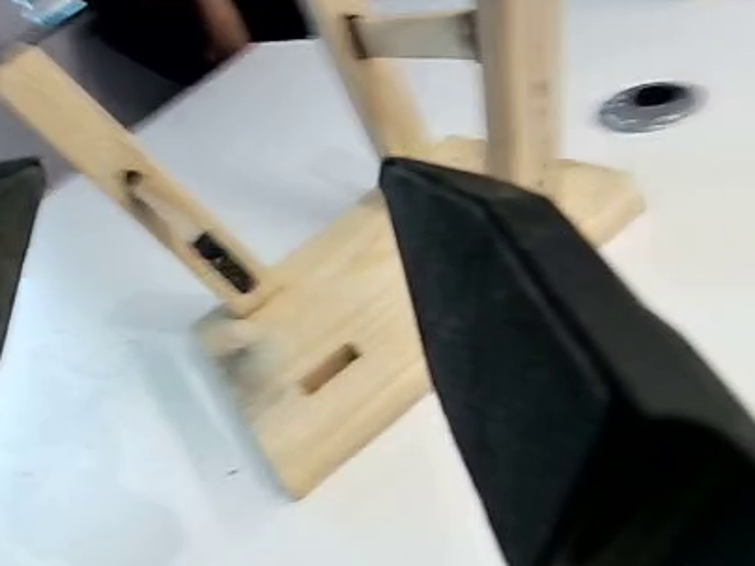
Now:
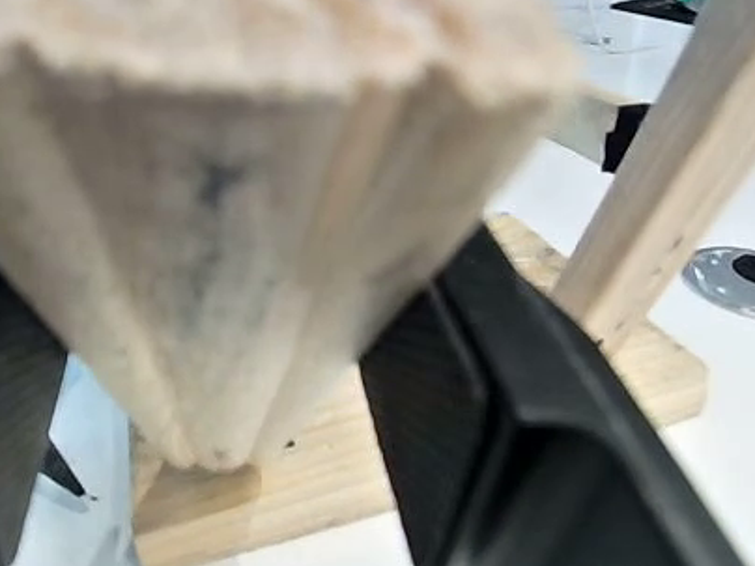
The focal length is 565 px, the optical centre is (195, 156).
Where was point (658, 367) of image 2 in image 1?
[592, 188]
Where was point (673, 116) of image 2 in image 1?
[488, 6]
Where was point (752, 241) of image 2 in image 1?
[640, 78]
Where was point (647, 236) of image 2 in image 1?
[518, 92]
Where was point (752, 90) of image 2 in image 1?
out of view
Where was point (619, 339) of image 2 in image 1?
[552, 179]
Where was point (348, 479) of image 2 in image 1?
[402, 362]
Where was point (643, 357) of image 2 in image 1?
[580, 187]
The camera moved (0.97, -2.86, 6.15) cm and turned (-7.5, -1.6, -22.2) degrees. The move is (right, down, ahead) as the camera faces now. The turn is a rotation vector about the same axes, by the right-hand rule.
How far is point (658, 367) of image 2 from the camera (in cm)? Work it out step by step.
Same point in image 1: (592, 188)
Lens distortion: small
With the camera's turn undone = (592, 188) rotated by (7.5, 1.6, 22.2) degrees = (581, 267)
Shift in y = 267 − 367 = -100 px
Pixels from centre = 267 − 156 = 111 px
Depth = (focal length × move down − pixels from centre × move ahead) ÷ shift = (565 × (-2.86) − 111 × 6.15) ÷ (-100) = (-1615.9 − 682.65) ÷ (-100) = -2298.55 ÷ (-100) = 23.0 cm
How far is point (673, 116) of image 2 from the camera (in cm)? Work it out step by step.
Same point in image 1: (488, 6)
Lens distortion: small
With the camera's turn undone = (488, 6) rotated by (7.5, 1.6, 22.2) degrees = (569, 56)
Shift in x = 569 − 673 = -104 px
Pixels from centre = 569 − 195 = 374 px
Depth = (focal length × move right − pixels from centre × move ahead) ÷ shift = (565 × 0.97 − 374 × 6.15) ÷ (-104) = (548.05 − 2300.1) ÷ (-104) = -1752.05 ÷ (-104) = 16.8 cm
